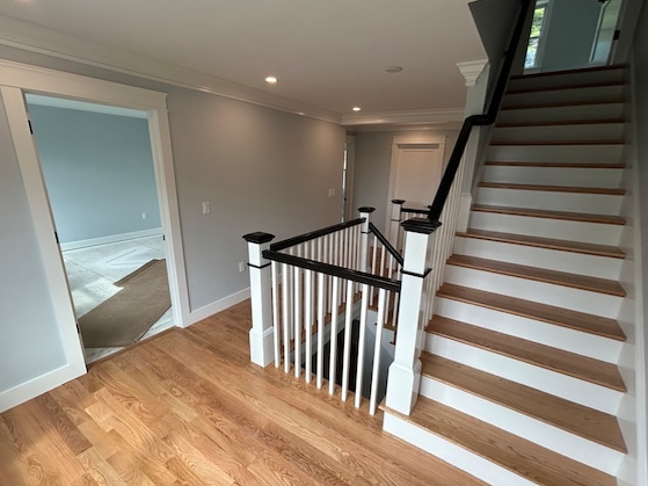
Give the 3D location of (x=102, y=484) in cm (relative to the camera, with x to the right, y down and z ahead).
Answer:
(-110, 120, 143)

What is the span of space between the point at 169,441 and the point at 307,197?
329 centimetres

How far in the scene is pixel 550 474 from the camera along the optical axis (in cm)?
131

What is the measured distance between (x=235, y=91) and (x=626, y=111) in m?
3.36

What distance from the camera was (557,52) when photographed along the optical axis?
459 cm

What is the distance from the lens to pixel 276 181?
373 centimetres

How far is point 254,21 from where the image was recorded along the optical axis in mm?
1651

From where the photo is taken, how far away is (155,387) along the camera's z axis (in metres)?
2.06

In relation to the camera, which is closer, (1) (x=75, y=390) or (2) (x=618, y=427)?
(2) (x=618, y=427)

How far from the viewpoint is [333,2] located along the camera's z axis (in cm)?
144

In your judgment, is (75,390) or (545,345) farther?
(75,390)

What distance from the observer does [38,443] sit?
1649mm

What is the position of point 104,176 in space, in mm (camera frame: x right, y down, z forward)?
(-4298, -1290, 5811)

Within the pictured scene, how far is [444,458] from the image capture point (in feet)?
4.98

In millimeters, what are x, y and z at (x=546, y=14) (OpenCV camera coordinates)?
(3414, -3495, 4522)

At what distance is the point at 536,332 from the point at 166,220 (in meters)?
2.93

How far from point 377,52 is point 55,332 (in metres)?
2.96

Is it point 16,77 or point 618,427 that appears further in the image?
point 16,77

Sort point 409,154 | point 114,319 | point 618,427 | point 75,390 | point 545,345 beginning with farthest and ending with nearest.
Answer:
1. point 409,154
2. point 114,319
3. point 75,390
4. point 545,345
5. point 618,427

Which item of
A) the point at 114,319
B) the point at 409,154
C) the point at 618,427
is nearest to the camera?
the point at 618,427

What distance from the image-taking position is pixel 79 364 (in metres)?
2.17

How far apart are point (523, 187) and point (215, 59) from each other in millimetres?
2603

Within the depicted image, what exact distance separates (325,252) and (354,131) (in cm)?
391
